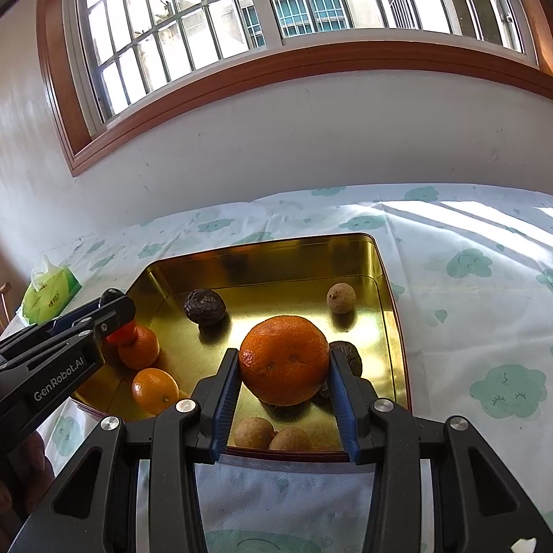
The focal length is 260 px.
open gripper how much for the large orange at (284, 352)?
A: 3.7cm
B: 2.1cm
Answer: A
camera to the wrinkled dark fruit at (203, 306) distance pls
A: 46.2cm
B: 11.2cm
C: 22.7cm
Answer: C
